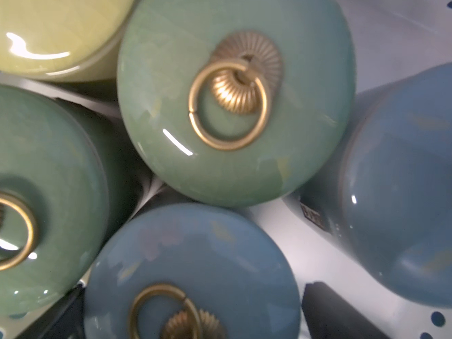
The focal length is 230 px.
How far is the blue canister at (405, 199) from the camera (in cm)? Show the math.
Real span ~ 6.9 cm
Edges: (405, 78), (405, 297)
Span in pixels = 297 - 78 = 219 px
Distance = focal length * real span / span in pixels = 230 * 6.9 / 219 = 7.2 cm
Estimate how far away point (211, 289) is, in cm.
7.1
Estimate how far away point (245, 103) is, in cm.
6.6
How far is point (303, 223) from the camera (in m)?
0.167
